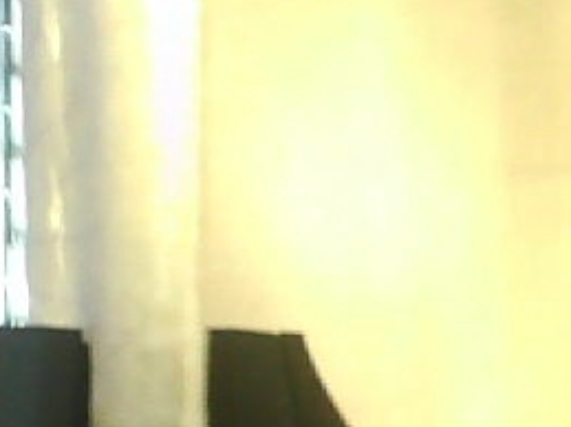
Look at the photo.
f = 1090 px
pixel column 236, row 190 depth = 0.321 metres.
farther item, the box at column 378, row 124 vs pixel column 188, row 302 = The box at column 378, row 124.
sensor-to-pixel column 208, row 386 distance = 0.105 metres.
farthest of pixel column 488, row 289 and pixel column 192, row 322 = Pixel column 488, row 289.
